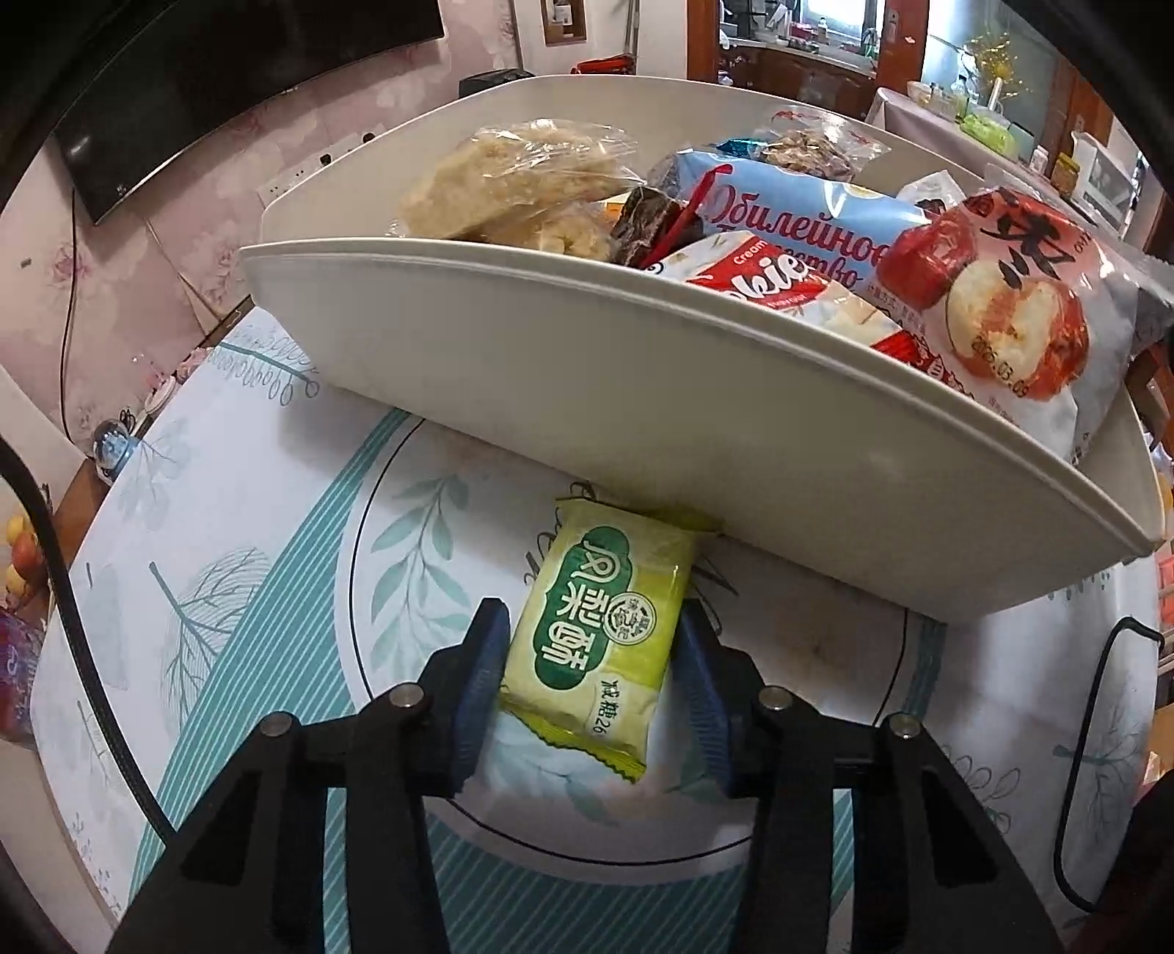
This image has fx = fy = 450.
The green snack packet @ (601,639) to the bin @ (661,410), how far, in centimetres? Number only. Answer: 5.7
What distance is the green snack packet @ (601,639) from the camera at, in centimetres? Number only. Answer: 10.9
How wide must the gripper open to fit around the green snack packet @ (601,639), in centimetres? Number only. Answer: 3.9
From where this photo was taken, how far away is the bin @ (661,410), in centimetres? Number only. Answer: 9.3
